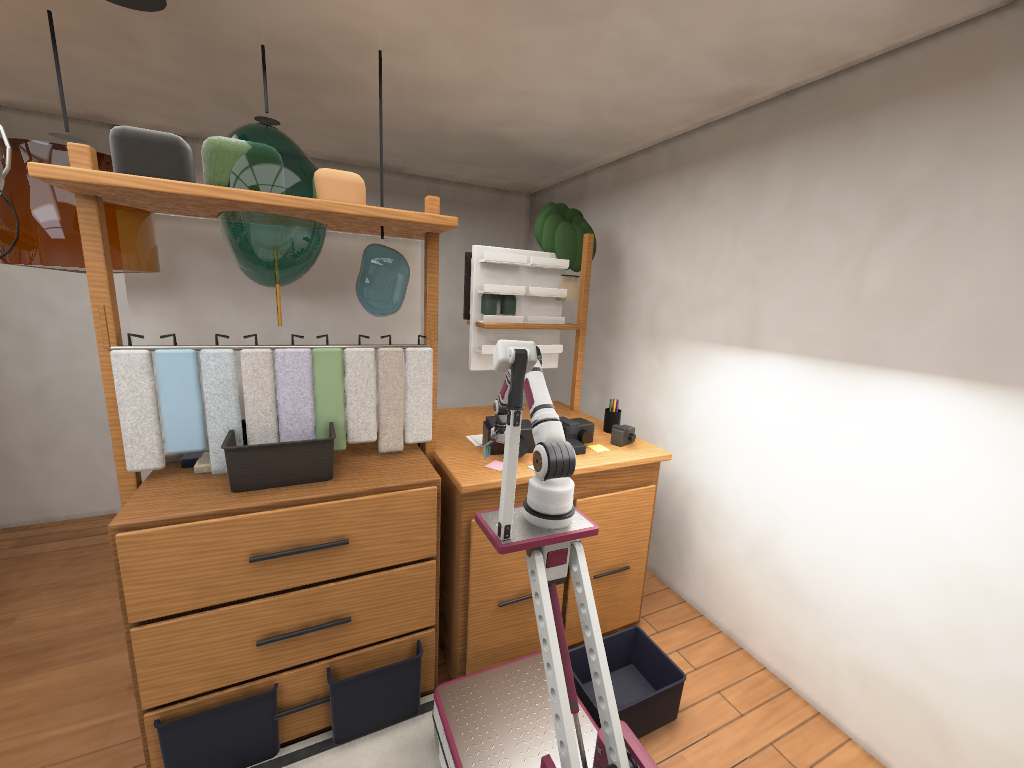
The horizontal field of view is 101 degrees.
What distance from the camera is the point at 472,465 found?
6.219ft

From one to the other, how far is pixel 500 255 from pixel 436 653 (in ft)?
6.786

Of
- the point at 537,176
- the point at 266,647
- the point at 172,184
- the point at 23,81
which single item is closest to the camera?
the point at 172,184

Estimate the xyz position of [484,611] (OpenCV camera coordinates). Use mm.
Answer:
(-123, 1018, 1904)

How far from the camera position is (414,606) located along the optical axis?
1800 mm

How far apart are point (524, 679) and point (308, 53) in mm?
2819

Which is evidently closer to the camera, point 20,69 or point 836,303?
point 836,303

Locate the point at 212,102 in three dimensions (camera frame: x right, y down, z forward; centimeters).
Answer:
(-169.4, -159.2, 240.6)

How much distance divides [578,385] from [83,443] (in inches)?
142.35

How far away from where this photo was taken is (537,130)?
257.2 cm

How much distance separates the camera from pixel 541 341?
9.330ft

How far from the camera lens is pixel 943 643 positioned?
1.553 meters

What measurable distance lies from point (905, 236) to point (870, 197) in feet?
0.708

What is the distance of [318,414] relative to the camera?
1.797 metres

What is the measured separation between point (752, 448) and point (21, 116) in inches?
187.64

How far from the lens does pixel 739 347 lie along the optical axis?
223.6 cm

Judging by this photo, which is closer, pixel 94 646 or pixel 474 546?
pixel 474 546

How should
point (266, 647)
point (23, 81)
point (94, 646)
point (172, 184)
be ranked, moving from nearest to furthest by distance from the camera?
point (172, 184), point (266, 647), point (94, 646), point (23, 81)

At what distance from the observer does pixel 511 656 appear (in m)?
2.029

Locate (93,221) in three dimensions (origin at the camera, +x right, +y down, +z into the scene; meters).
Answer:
(-1.364, -0.529, 1.386)

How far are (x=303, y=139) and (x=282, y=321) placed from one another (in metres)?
1.742

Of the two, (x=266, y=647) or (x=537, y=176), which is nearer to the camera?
(x=266, y=647)

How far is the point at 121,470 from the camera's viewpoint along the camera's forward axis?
5.100 ft
